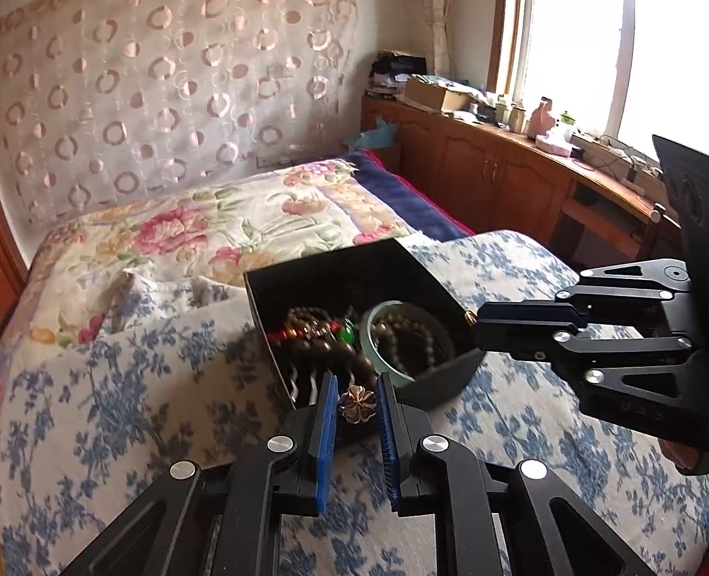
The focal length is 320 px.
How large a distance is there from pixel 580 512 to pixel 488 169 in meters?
1.55

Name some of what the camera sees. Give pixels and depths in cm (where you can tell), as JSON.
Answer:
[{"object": "black open box", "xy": [337, 266], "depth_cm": 25.5}, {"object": "pink floral quilt", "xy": [213, 225], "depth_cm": 94.4}, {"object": "cluttered wooden cabinet", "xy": [504, 157], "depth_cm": 124.7}, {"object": "blue floral sheet", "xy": [150, 418], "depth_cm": 18.4}, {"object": "metal flower", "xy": [357, 405]}, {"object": "pale green bangle", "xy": [379, 360]}]

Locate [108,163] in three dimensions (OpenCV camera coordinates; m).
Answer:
(-1.413, -0.738, 1.340)

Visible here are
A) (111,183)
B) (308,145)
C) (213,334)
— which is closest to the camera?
(213,334)

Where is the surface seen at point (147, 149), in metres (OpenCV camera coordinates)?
(-1.194, -0.815, 1.443)

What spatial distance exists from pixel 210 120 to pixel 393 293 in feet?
6.08

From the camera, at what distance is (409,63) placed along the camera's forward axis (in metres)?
1.69

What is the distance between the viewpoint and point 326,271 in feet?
0.83

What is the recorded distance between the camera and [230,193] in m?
1.11

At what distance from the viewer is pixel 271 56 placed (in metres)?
1.49

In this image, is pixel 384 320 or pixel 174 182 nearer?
pixel 384 320

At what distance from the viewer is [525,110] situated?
1294 millimetres

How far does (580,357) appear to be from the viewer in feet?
0.35

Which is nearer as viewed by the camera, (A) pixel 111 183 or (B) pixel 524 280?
(B) pixel 524 280

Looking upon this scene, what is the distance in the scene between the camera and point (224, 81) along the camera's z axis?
4.788 ft

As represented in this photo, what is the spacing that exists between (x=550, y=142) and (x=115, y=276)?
5.452 feet

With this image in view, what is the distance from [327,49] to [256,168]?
911mm

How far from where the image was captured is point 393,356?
22.8 centimetres
